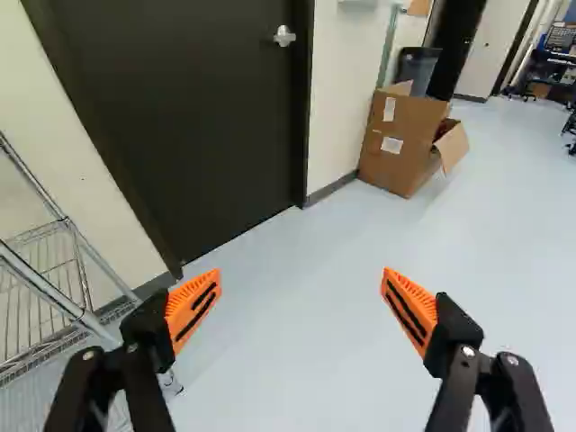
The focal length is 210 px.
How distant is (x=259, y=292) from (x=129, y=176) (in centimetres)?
74.3

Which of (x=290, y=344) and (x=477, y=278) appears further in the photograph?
(x=477, y=278)

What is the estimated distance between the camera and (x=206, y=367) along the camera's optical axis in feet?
2.729

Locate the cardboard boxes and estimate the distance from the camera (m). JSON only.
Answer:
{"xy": [396, 145], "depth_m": 1.597}

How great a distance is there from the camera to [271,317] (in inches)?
39.01

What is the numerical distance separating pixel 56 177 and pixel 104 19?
51.3cm

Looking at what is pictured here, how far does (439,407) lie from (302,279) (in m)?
1.089

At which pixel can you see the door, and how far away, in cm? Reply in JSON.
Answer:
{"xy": [184, 118], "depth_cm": 90.6}

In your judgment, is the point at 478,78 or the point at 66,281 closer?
the point at 66,281

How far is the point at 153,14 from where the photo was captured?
0.683 m

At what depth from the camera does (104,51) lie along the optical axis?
647mm

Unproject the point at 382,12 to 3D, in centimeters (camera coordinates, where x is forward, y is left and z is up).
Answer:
(123.7, -50.2, 125.4)

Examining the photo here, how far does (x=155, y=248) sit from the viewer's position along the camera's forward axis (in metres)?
0.997

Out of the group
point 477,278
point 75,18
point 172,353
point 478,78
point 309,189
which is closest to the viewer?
point 172,353

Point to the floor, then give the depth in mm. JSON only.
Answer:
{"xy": [297, 361], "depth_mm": 856}

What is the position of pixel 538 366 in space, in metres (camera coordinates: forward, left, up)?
(0.826, -0.977, -0.571)

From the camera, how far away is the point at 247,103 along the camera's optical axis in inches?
40.86

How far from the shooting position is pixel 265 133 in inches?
46.97

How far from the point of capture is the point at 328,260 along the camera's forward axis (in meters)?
1.250

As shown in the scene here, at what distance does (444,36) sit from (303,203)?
4.746 meters
